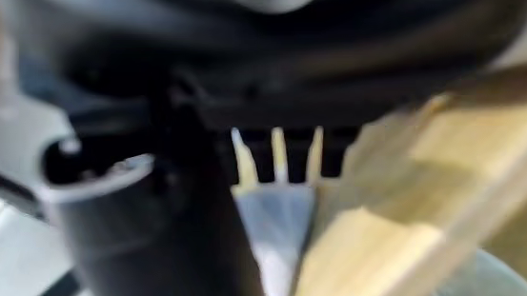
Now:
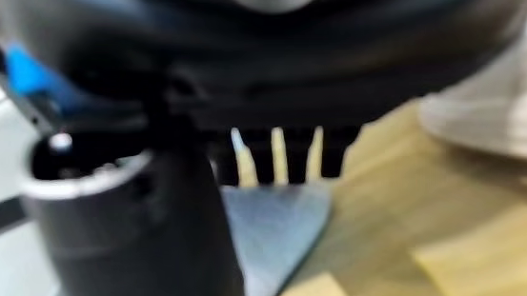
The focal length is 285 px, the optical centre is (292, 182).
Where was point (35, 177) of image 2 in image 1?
on the gripper
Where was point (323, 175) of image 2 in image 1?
on the gripper
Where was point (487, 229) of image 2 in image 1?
[418, 132]
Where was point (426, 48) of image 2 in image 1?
on the gripper
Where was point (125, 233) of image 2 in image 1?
on the gripper
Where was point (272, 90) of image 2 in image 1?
on the gripper
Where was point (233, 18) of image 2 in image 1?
on the gripper
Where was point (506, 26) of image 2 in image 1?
on the gripper
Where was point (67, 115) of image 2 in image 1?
on the gripper
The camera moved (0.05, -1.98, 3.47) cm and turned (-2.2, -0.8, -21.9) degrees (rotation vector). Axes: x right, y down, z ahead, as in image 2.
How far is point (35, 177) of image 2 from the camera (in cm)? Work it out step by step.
In image 1: it moves with the camera, so can't triangulate
Depth by eye ≈ 4.8 cm
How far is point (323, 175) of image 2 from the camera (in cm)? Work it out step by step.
In image 1: it moves with the camera, so can't triangulate
Depth by eye ≈ 13.5 cm
